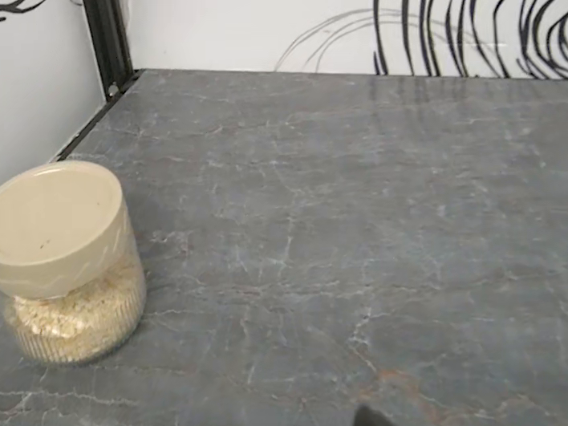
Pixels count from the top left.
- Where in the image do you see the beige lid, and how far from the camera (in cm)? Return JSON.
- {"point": [61, 259], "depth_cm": 23.3}
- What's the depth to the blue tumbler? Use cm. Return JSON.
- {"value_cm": null}
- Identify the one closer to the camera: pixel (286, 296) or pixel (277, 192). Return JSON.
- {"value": "pixel (286, 296)"}
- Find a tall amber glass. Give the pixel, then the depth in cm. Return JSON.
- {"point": null, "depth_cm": null}
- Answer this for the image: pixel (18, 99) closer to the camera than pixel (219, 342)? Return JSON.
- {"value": false}
